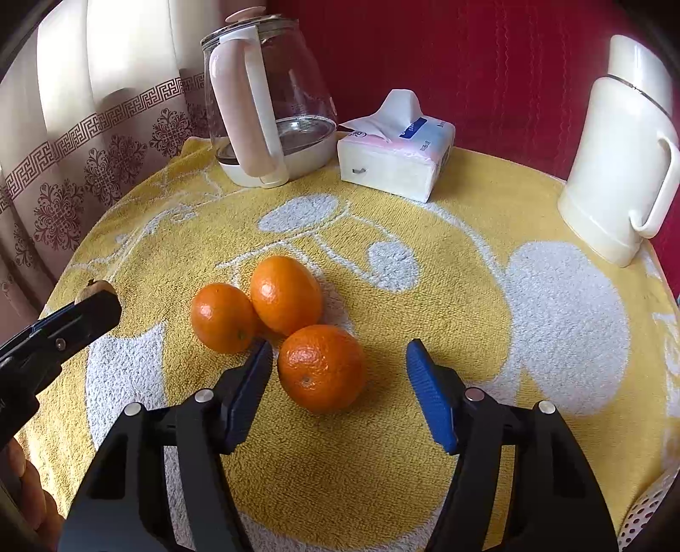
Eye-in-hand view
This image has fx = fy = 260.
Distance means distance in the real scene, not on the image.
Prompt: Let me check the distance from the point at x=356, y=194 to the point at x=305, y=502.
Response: 23.8 cm

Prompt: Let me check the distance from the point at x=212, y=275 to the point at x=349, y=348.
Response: 12.7 cm

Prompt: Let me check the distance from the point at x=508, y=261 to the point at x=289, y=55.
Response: 28.1 cm

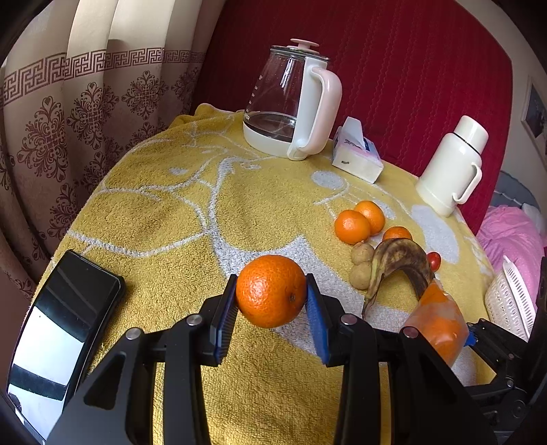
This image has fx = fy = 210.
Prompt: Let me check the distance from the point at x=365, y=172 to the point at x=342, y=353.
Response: 36.0 cm

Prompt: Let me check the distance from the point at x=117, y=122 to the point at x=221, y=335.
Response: 64.4 cm

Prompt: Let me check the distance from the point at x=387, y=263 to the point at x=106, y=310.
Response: 22.0 cm

